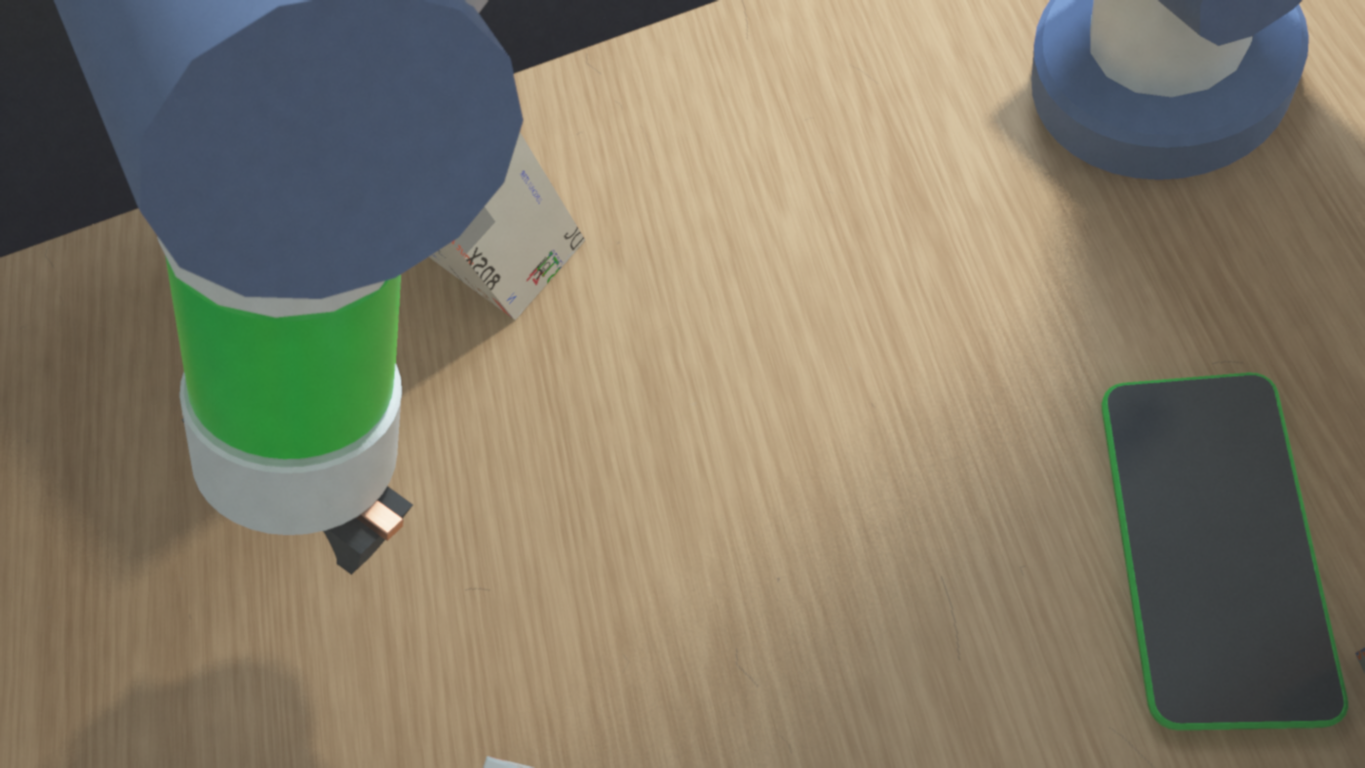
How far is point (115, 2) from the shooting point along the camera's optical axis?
0.249 m

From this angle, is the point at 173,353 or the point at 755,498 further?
the point at 173,353

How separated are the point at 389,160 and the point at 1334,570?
40.9cm

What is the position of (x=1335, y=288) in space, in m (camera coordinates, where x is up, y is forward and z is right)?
(0.044, 0.504, 0.297)

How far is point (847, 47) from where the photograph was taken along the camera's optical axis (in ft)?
2.038

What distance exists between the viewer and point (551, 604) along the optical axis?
20.91 inches

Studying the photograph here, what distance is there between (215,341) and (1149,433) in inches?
15.01

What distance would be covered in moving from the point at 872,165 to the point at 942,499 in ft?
0.615

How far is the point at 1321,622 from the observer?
1.455 feet

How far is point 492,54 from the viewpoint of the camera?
10.52 inches

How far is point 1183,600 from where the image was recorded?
45.9 centimetres

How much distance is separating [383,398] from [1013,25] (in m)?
0.406

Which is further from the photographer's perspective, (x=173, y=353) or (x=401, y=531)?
(x=173, y=353)

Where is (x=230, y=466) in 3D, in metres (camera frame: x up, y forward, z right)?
(-0.028, 0.381, -0.155)

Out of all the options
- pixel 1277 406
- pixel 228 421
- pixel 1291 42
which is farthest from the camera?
pixel 1291 42

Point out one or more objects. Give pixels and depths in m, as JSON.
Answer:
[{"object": "phone", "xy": [1220, 556], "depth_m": 0.462}]

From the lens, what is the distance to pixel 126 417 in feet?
2.088

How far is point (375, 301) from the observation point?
1.130 ft
